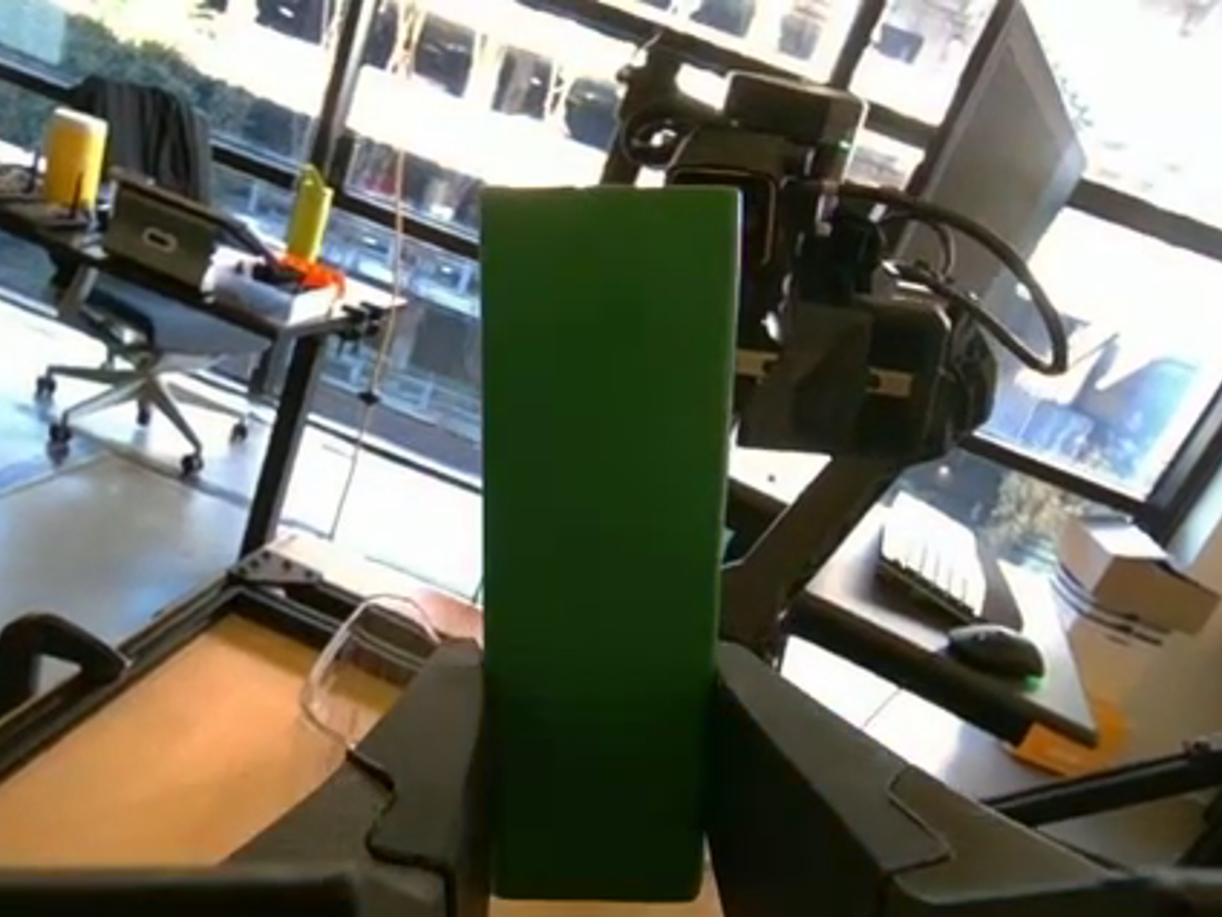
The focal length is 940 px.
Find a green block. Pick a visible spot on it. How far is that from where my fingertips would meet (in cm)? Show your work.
Where the fingertips would meet: at (602, 691), depth: about 11.0 cm
Green block: at (606, 258), depth: about 8.5 cm
Ahead = object depth - fingertip depth = 8.5 - 11.0 = -2.5 cm
Right of the fingertips: about -0.2 cm
Down from the fingertips: about -4.4 cm
Straight-line distance = sqrt(ahead^2 + right^2 + down^2) = sqrt((-2.5)^2 + (-0.2)^2 + (-4.4)^2) = 5.1 cm
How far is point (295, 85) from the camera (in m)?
3.322
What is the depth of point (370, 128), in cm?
333.6
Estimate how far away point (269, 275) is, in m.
2.042
